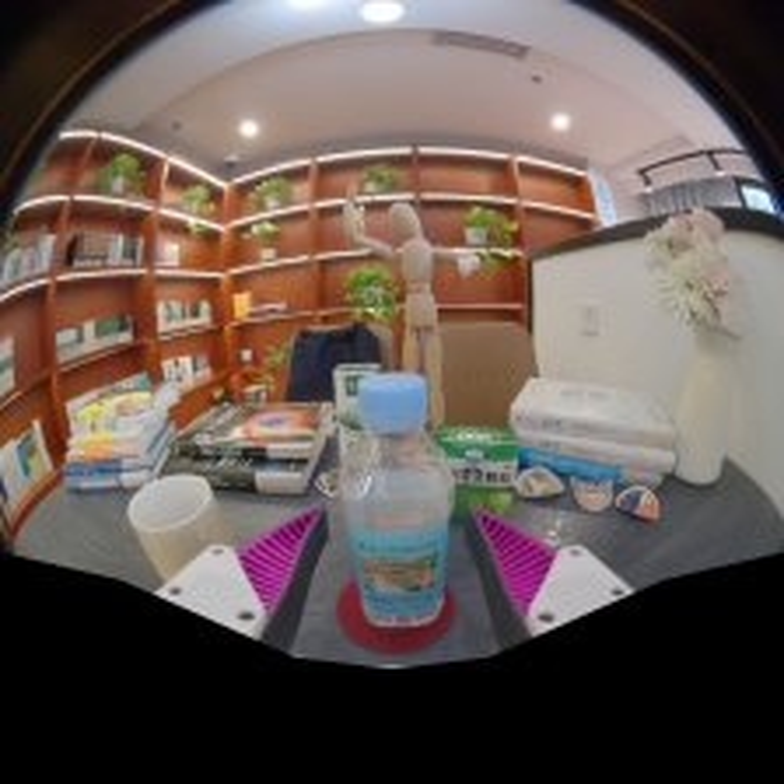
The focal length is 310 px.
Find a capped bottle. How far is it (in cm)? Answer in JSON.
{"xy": [397, 512], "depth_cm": 12.8}
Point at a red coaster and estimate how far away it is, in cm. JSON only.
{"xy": [393, 642], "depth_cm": 15.0}
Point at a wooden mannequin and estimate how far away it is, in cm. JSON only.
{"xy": [414, 274], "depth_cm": 31.7}
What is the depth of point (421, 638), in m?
0.152
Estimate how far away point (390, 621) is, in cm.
15.7
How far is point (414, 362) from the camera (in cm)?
35.7
